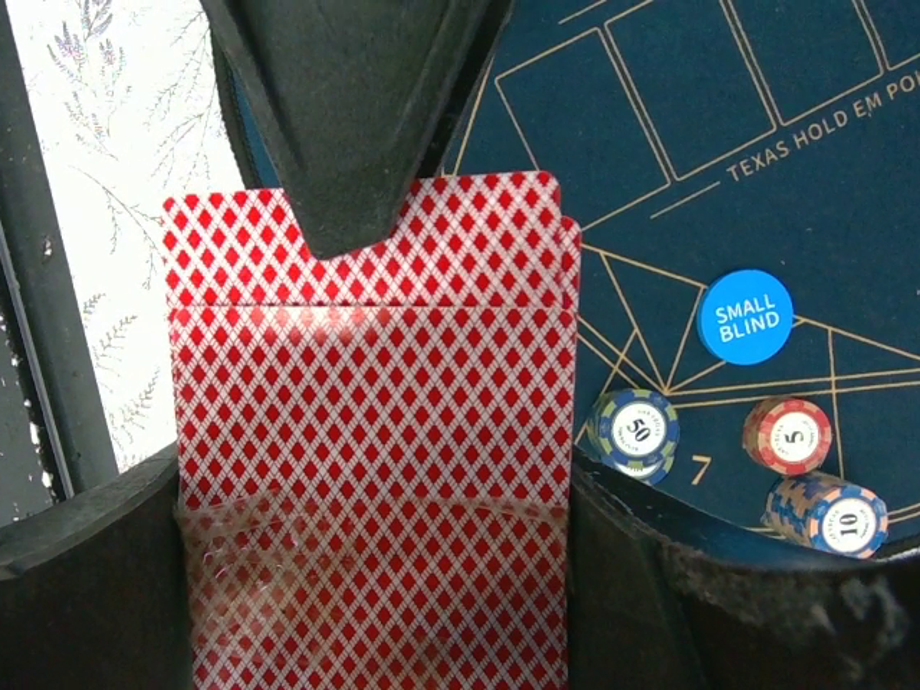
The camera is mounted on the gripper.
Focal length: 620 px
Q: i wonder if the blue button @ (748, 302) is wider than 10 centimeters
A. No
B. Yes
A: A
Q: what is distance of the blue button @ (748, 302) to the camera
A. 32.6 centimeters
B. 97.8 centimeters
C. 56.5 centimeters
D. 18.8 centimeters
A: A
